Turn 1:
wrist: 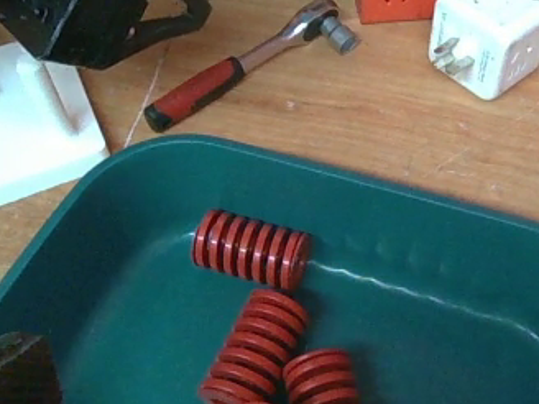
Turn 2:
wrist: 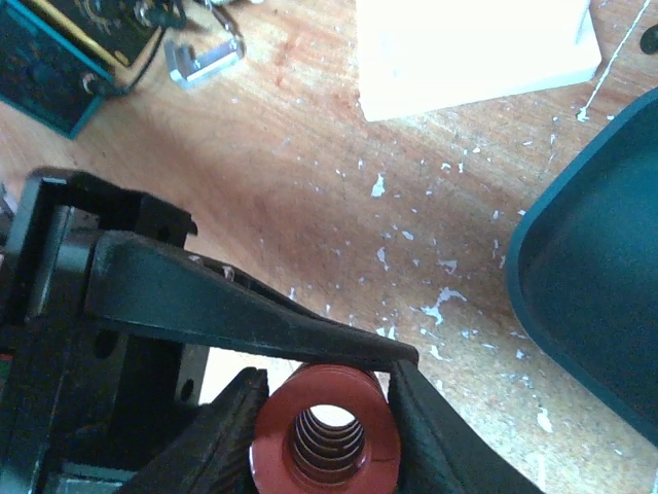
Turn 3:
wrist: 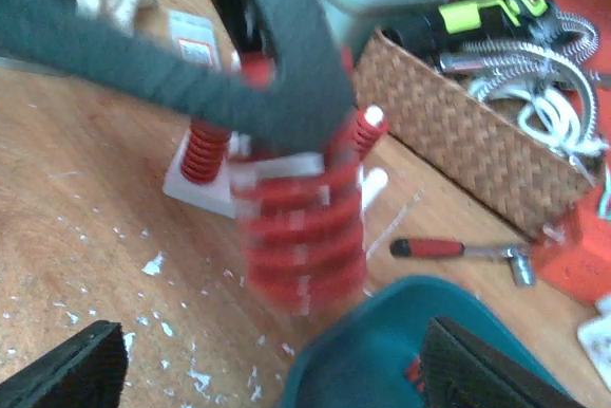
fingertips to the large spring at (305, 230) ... 1.3 inches
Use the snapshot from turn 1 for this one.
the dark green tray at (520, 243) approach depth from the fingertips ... 6.1 inches
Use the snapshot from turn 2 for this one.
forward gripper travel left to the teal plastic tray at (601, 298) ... 4.8 inches
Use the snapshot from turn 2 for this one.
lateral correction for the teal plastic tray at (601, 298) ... 6.1 inches to the right
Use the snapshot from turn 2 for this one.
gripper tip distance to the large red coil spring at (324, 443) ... 0.5 inches
